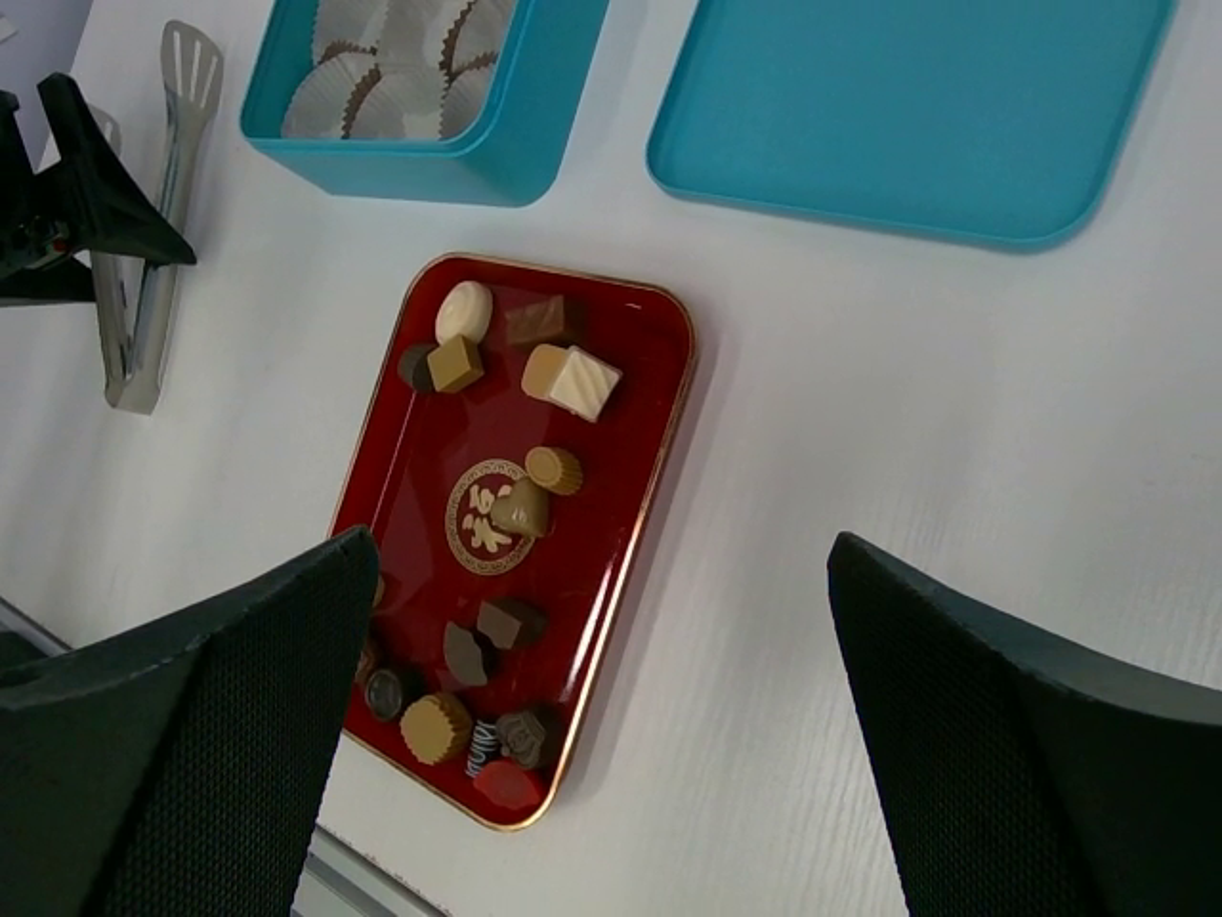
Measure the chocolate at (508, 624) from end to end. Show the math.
True span ~ 2.8 cm
Edge pixels: (478, 617), (541, 632)
Span in pixels = sqrt((541 - 478)**2 + (632 - 617)**2) = 65 px
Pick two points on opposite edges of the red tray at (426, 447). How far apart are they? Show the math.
True span ~ 23.8 cm
Edge pixels: (408, 771), (569, 272)
Span in pixels = sqrt((569 - 408)**2 + (771 - 272)**2) = 524 px
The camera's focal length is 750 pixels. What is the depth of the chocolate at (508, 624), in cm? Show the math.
Depth = focal length * true span / span in pixels = 750 * 2.8 / 65 = 32.3 cm
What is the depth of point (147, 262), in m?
0.504
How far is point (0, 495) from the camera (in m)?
0.577
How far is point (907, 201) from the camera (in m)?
0.290
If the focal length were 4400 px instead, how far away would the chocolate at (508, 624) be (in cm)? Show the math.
Depth = focal length * true span / span in pixels = 4400 * 2.8 / 65 = 189.5 cm
